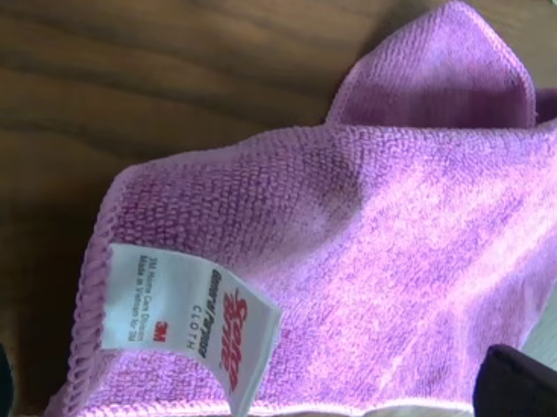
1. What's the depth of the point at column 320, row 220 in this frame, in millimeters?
120
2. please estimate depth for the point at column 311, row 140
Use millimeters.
118
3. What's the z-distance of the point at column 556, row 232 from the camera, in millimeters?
264
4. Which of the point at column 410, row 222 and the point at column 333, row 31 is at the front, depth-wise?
point at column 410, row 222
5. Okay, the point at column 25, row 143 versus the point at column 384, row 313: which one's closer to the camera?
point at column 25, row 143
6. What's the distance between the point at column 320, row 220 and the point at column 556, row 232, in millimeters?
196
